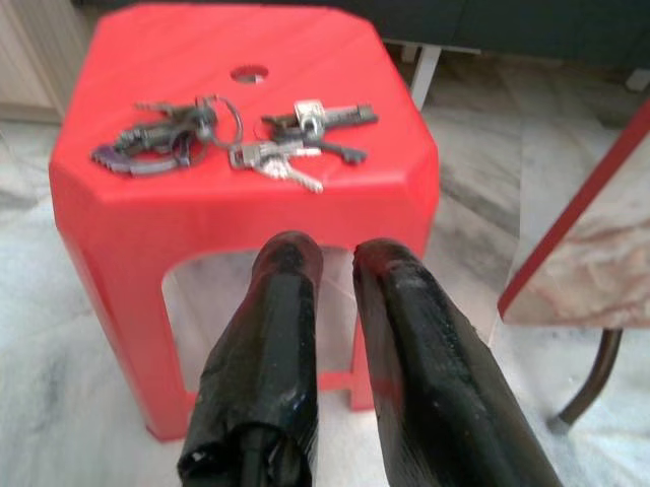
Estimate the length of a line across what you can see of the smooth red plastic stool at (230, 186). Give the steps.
Actual size ≈ 27.7 cm
Edge pixels: (73, 258), (413, 104)
Size in pixels = √((413 − 73)² + (258 − 104)²) = 373 px
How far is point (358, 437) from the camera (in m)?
0.603
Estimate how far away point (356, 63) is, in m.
0.362
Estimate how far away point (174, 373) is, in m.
0.427
